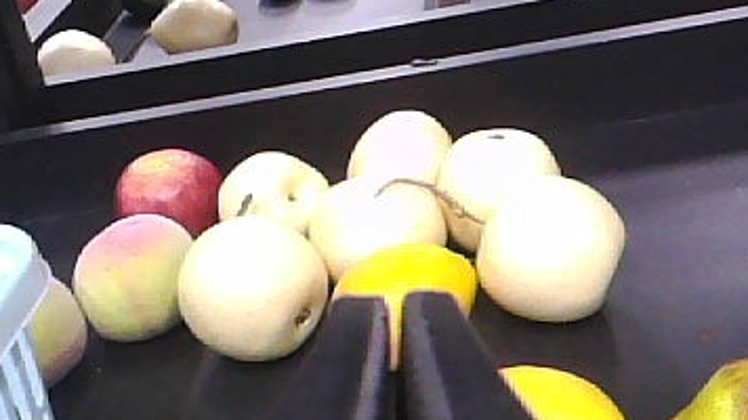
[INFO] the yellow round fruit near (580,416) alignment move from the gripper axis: 8.4 cm to the right, 20.6 cm down.
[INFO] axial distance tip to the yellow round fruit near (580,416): 26.0 cm.
